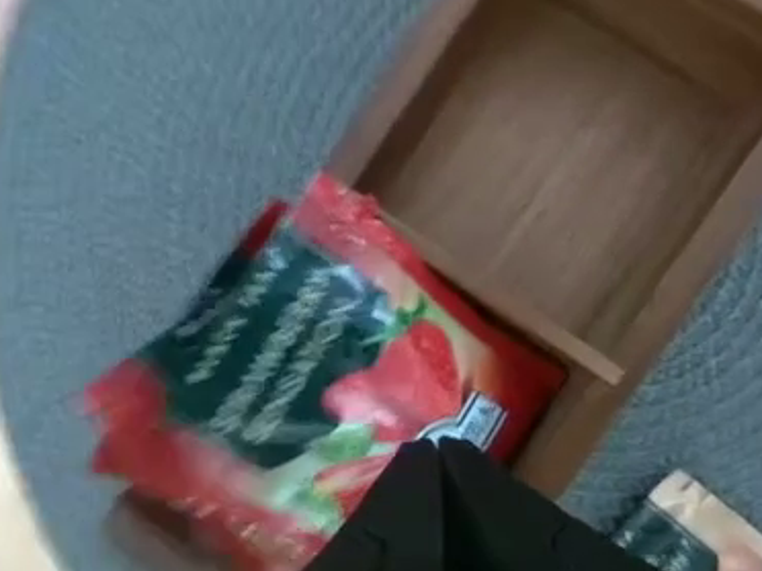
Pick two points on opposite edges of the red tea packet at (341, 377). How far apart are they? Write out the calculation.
Physical size ≈ 7.1 cm
Edge pixels: (187, 530), (442, 279)
Apparent size = sqrt((442 - 187)^2 + (530 - 279)^2) = 358 px
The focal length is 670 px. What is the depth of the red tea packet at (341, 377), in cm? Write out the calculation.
Distance = focal length * physical size / apparent size = 670 * 7.1 / 358 = 13.3 cm
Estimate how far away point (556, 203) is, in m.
0.169
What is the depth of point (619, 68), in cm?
16.4
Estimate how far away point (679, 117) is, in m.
0.163
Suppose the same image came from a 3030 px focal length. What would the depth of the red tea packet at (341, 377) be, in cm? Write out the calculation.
Distance = focal length * physical size / apparent size = 3030 * 7.1 / 358 = 60.1 cm
